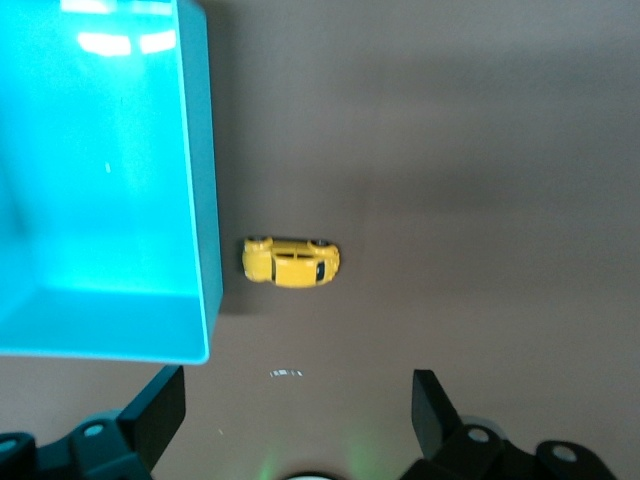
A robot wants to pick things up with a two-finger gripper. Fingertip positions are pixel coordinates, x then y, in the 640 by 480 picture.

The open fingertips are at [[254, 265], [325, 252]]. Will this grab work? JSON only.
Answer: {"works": false, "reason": "too_narrow"}

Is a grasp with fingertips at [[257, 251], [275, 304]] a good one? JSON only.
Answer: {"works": false, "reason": "finger_hits_object"}

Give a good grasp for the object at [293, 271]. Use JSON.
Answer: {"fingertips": [[286, 289], [293, 225]]}

